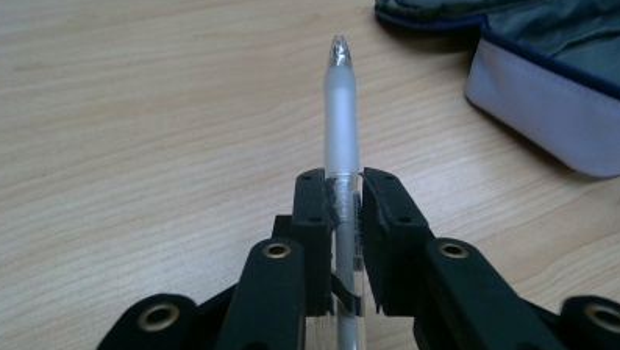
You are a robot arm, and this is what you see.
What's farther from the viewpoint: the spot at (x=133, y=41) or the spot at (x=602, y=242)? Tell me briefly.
It would be the spot at (x=133, y=41).

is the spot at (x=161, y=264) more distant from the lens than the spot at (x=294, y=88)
Nope

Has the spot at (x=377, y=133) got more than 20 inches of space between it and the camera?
Nope

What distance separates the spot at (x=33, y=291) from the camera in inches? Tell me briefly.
Roughly 5.4 inches from the viewpoint.

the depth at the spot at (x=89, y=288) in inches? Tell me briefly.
5.4 inches or so.

